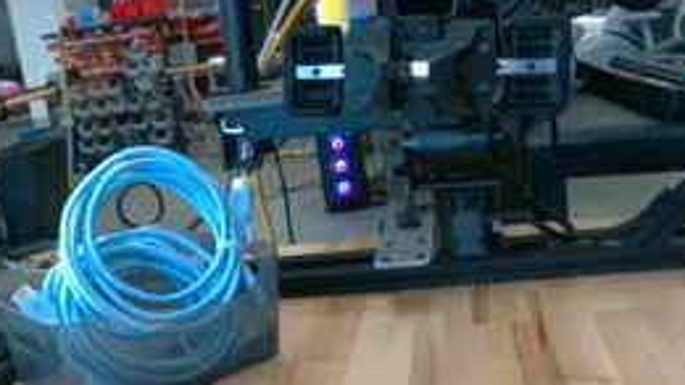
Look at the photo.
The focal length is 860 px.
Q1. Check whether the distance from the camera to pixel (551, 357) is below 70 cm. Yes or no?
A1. Yes

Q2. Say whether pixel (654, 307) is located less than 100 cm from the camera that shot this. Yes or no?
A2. Yes

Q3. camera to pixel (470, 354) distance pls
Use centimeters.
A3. Roughly 52.2 cm

